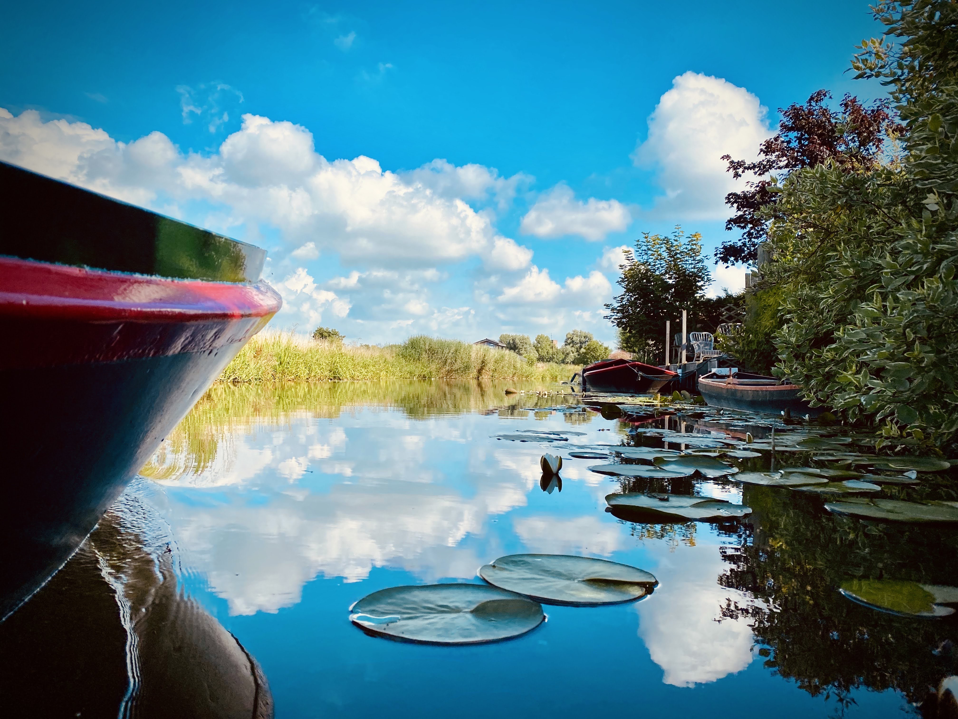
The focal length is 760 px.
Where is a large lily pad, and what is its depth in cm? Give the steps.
Pixel: (447, 613)
Edges: (350, 613), (543, 614)
Span in pixels = sqrt((543 - 350)^2 + (614 - 613)^2) = 193 px
Physical span ≈ 24.0 cm
Distance = focal length * physical span / span in pixels = 760 * 24.0 / 193 = 94.5 cm
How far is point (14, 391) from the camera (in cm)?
80.2
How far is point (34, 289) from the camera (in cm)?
79.5
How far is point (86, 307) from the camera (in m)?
0.810
